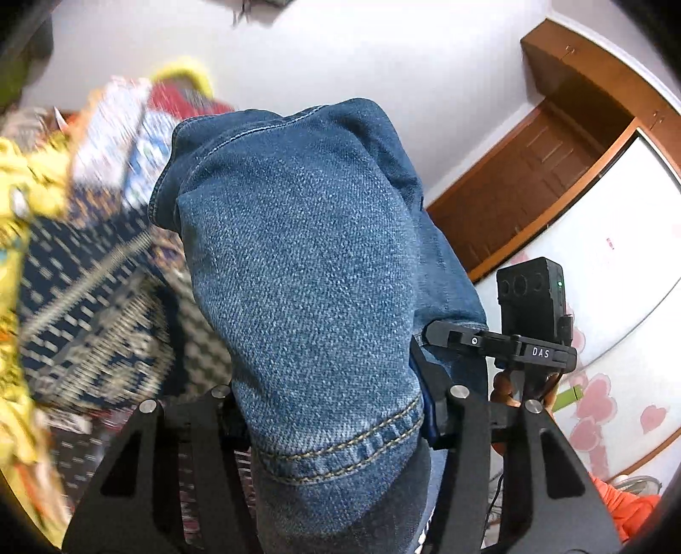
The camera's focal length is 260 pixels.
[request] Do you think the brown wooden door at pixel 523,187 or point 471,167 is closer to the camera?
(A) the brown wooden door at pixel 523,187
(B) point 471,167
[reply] (A)
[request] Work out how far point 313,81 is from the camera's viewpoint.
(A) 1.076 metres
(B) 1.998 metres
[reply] (A)
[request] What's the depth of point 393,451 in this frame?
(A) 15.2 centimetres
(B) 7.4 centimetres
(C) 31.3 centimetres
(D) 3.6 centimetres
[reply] (B)
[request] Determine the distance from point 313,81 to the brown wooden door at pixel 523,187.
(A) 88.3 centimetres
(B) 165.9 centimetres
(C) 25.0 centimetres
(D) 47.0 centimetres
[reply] (B)
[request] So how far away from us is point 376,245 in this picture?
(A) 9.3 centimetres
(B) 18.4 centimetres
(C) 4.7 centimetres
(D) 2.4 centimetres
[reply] (A)
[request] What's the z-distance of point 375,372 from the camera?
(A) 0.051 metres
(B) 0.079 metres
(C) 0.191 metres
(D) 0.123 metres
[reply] (B)
